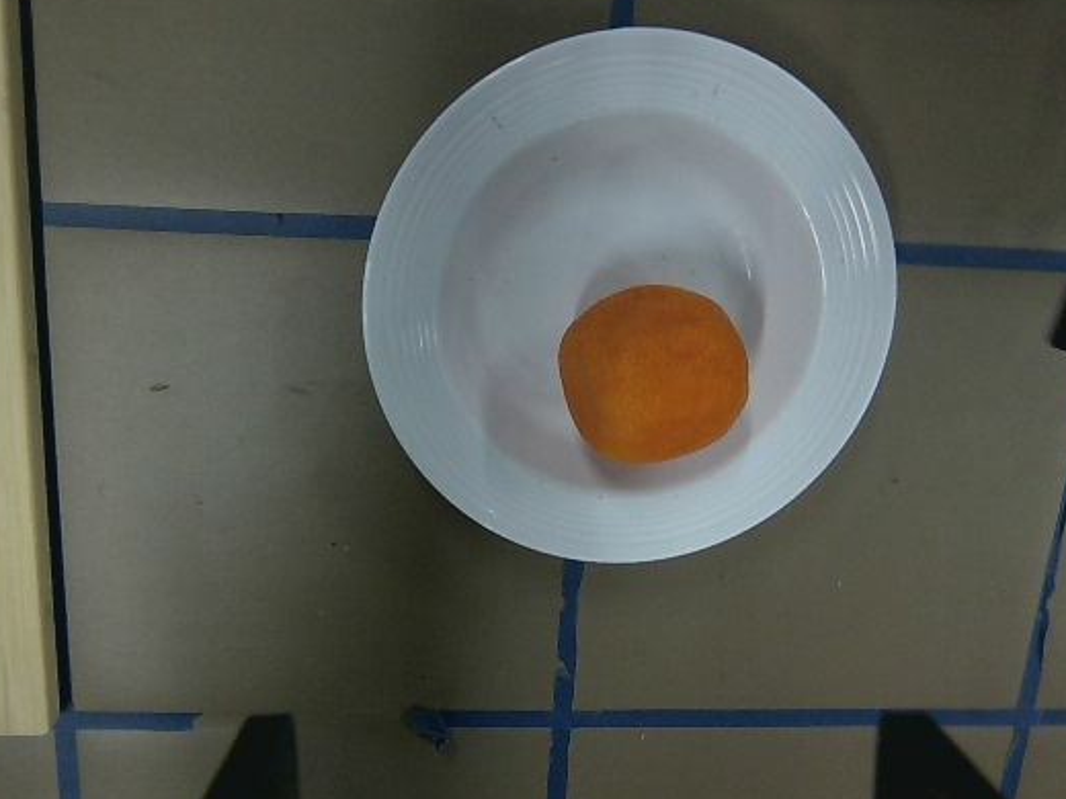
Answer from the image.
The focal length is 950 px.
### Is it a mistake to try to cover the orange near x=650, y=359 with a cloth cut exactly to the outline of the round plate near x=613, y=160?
No

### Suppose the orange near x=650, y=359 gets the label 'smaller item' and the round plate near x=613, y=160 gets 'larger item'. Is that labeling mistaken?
No

